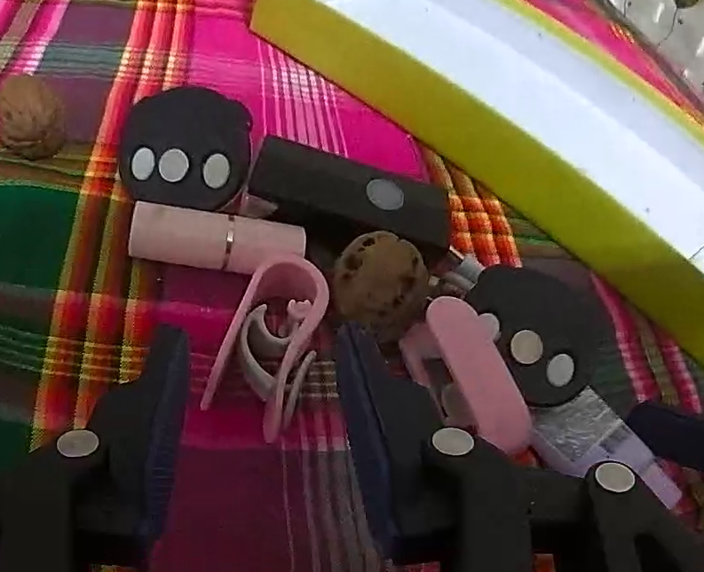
### I need the actual distance from point (92, 283) to point (82, 346), not the on-screen one. (in cm) A rough figure will do. Answer in JSON.
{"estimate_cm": 2}

### Work out how far point (150, 356) is from the camera's viewpoint. (in cm) A rough figure will do. Answer in JSON.
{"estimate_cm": 11}

### Please determine whether point (28, 437) is closer to the camera than point (283, 89). Answer in JSON.
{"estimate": true}

### Looking at this photo, what's the depth of point (92, 283)? (in cm) A rough figure will do. Answer in JSON.
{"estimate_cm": 14}

### How far from the camera would you say point (573, 387) is? (in cm) A rough figure will do. Answer in JSON.
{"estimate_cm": 15}

### How far does the camera sit from point (82, 346)? (in cm) A rough figure will do. Answer in JSON.
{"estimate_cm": 13}

